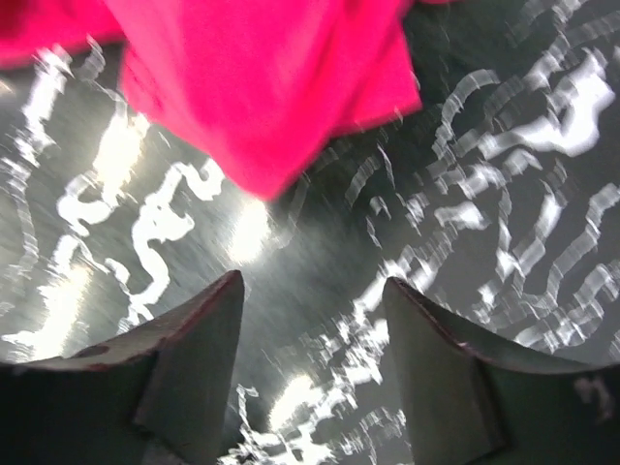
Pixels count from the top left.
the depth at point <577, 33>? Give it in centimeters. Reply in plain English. From the lens, point <577, 33> is about 15.5 cm away.
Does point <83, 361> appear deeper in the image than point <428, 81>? No.
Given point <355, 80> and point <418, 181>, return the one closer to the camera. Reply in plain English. In the comparison between point <355, 80> and point <418, 181>, the closer to the camera is point <355, 80>.
